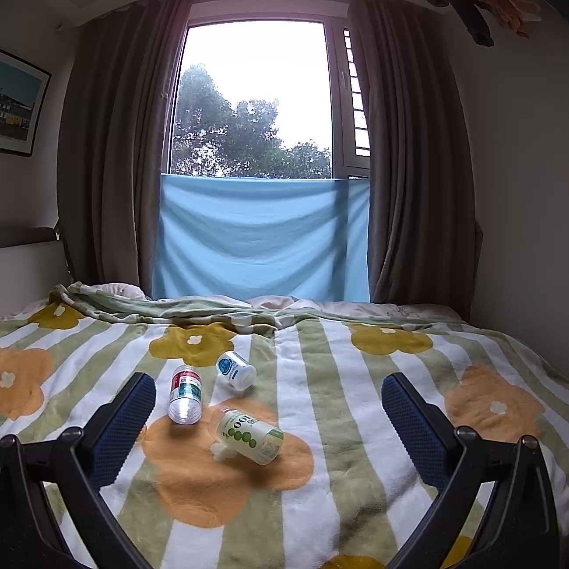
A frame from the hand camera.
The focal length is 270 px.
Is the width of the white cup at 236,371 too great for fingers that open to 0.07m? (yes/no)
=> no
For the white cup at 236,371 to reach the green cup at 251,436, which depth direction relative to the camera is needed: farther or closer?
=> closer
